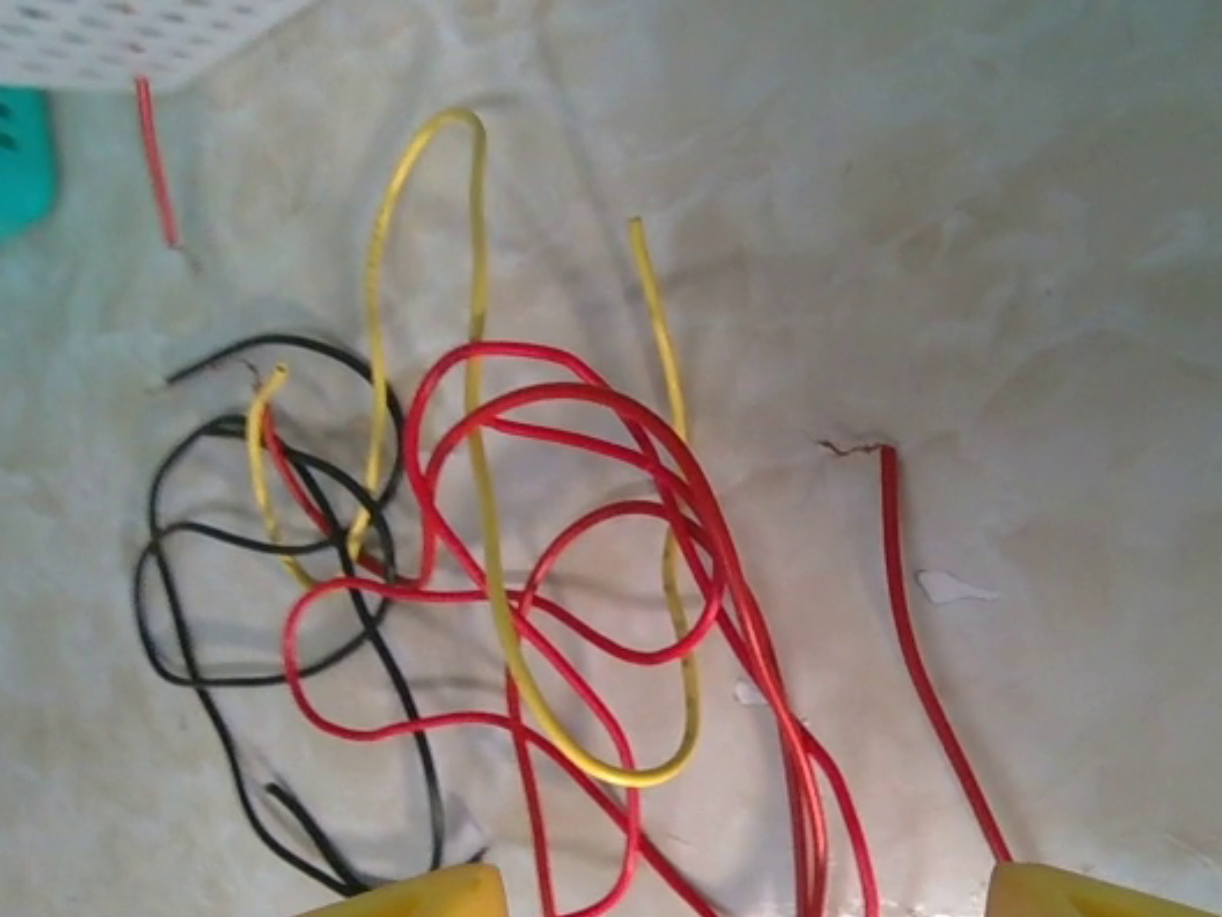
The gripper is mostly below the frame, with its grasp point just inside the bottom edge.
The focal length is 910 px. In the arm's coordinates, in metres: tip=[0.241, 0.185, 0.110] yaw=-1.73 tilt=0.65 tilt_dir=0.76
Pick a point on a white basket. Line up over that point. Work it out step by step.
White basket: pixel (59, 45)
Where the gripper would land: (1004, 710)
Offset right in the picture ≈ -0.225 m
Offset up in the picture ≈ 0.159 m
Picture right, in the arm's axes = (cos(yaw), sin(yaw)) = (cos(-1.73), sin(-1.73)) = (-0.159, -0.987)
Picture up, in the arm's axes = (-sin(yaw), cos(yaw)) = (0.987, -0.159)
Move = offset right × picture right + offset up × picture up = -0.225 × (-0.159, -0.987) + 0.159 × (0.987, -0.159) = (0.193, 0.197) m
Goal = tip + move = (0.241, 0.185) + (0.193, 0.197) = (0.434, 0.382) m
Length of the move = √(0.193² + 0.197²) = 0.276 m
Lined up to begin with (within 0.02 m)? 0.276 ≥ 0.02, so no
